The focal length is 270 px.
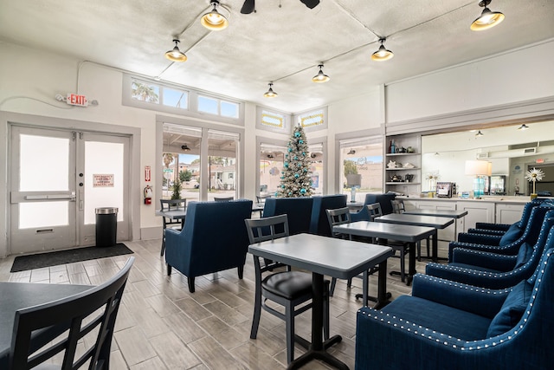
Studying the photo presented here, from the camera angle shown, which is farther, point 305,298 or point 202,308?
point 202,308

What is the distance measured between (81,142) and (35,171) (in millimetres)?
915

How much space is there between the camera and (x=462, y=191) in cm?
585

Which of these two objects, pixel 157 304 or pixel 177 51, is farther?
pixel 177 51

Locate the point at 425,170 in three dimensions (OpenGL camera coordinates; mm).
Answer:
(3480, 345, -6363)

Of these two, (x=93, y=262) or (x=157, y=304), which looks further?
(x=93, y=262)

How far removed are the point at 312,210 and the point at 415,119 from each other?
11.0ft

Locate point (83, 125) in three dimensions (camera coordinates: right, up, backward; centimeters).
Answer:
(-378, 117, -530)

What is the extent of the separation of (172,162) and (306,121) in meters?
4.34

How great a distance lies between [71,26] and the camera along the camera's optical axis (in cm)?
416

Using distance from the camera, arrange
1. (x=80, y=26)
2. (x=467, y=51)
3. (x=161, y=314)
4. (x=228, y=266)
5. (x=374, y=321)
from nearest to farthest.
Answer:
(x=374, y=321) → (x=161, y=314) → (x=228, y=266) → (x=80, y=26) → (x=467, y=51)

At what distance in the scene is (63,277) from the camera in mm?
3730

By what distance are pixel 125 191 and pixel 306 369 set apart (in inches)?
216

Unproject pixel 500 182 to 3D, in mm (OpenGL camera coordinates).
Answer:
(4492, 52, -5449)

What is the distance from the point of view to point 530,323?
0.91 metres

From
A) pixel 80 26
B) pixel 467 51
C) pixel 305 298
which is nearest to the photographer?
pixel 305 298

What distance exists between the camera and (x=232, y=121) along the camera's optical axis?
754 cm

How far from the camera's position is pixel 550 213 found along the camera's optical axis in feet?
5.57

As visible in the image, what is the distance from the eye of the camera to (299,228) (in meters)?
4.47

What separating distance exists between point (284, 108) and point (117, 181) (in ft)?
16.8

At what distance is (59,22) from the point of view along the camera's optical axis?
408 centimetres

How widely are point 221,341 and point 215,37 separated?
4.37 metres

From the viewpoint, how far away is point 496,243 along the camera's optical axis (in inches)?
121
